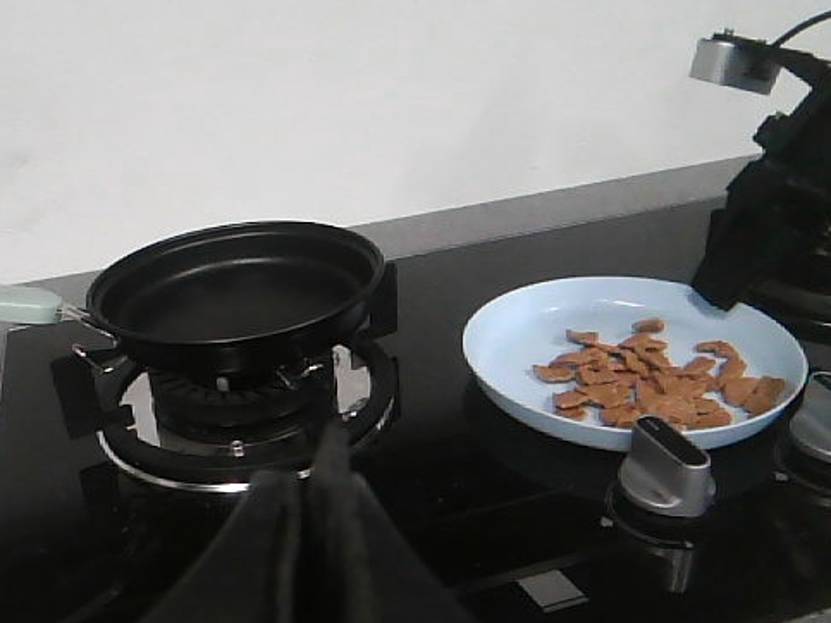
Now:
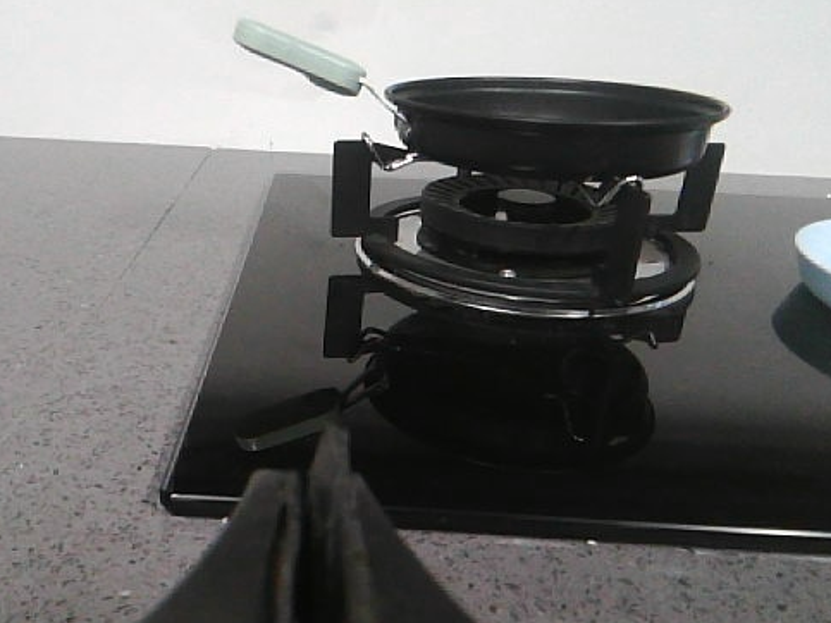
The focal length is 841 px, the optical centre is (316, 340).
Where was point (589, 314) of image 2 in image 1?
[310, 471]
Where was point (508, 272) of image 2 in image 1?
[236, 445]
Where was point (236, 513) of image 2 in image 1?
on the gripper
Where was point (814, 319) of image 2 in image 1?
[488, 414]
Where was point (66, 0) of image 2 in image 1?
out of view
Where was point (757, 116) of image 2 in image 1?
[433, 162]
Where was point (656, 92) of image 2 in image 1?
[329, 227]
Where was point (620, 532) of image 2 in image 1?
out of view
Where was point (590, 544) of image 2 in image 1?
out of view
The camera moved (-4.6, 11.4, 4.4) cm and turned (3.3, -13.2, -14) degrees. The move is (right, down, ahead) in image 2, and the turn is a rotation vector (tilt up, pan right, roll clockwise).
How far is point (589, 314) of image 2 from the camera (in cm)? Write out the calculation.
Match in image 1: (310, 471)
Lens distortion: small
Without the rotation = (310, 471) rotated by (-3.3, 13.2, 14) degrees = (467, 543)
Parallax in y = 543 - 314 = 229 px
Pixels from centre = 543 - 340 = 203 px
Depth = (focal length * move down - pixels from centre * move ahead) / parallax = (841 * 11.4 - 203 * 4.4) / 229 = (9587.4 - 893.2) / 229 = 8694.2 / 229 = 38.0 cm
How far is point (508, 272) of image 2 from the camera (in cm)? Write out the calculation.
Match in image 1: (236, 445)
Lens distortion: small
Without the rotation = (236, 445) rotated by (-3.3, 13.2, 14) degrees = (400, 495)
Parallax in y = 495 - 272 = 223 px
Pixels from centre = 495 - 340 = 155 px
Depth = (focal length * move down - pixels from centre * move ahead) / parallax = (841 * 11.4 - 155 * 4.4) / 223 = (9587.4 - 682) / 223 = 8905.4 / 223 = 39.9 cm
